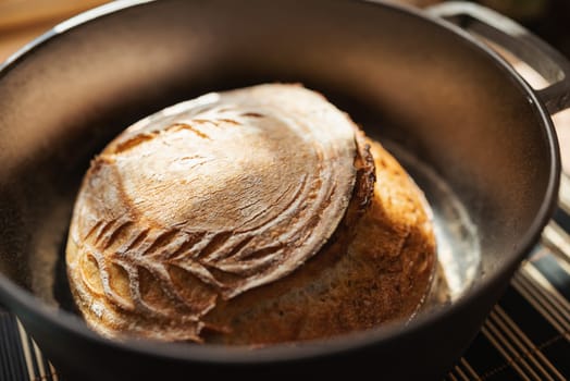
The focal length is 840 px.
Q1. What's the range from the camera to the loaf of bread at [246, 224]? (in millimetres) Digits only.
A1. 442

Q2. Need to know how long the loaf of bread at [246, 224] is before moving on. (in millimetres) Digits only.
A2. 195

